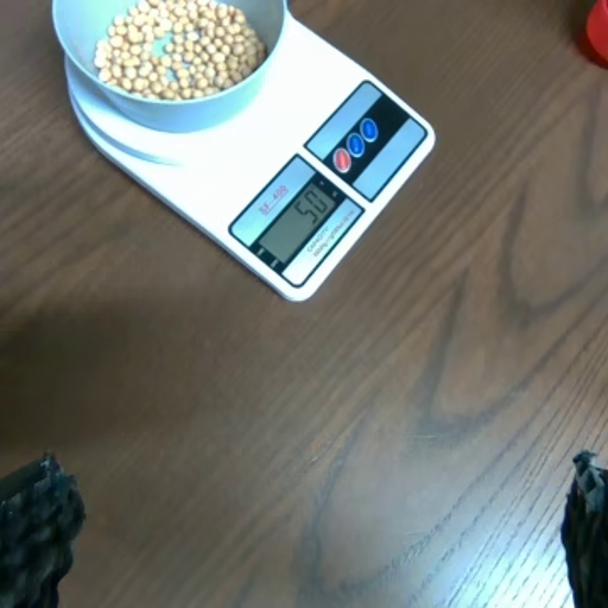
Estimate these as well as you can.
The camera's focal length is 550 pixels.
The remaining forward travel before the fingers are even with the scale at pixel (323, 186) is 26.7 centimetres.
